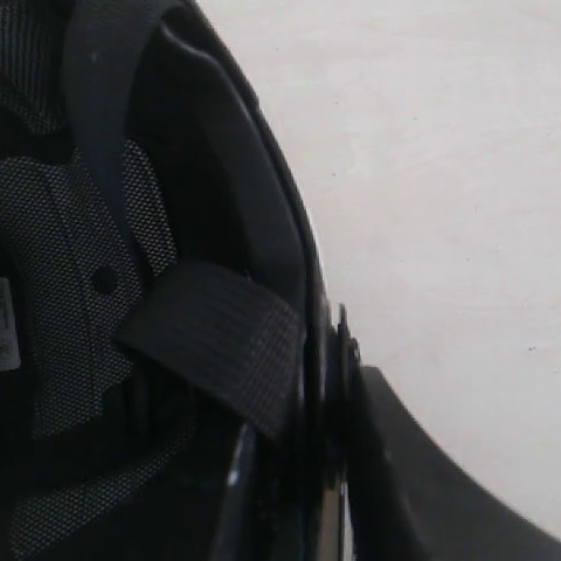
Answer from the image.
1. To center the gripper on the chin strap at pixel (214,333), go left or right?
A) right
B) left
B) left
